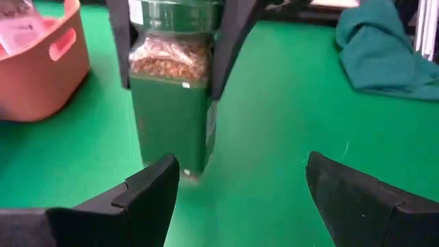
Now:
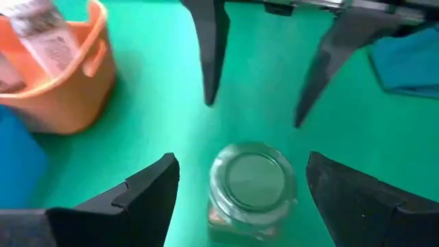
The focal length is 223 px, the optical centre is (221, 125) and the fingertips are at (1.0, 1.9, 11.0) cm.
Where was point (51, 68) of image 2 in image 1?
[13, 48]
